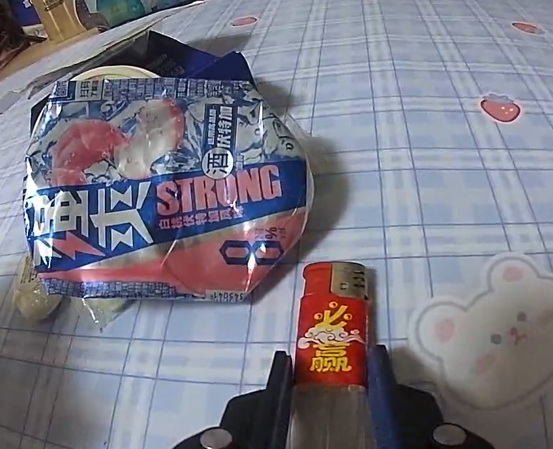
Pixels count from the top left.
Please tell me the depth of point (x=366, y=334) as seen from the camera. Give it in mm. Answer in a sentence.
In camera coordinates, point (x=366, y=334) has a depth of 124 mm.
Does point (x=318, y=180) lie beyond 100 mm of the camera? Reply YES or NO.
YES
Distance, point (x=394, y=253) to point (x=366, y=334)? Give it in mm. Answer in a sentence.
Taking depth into account, point (x=394, y=253) and point (x=366, y=334) are 41 mm apart.
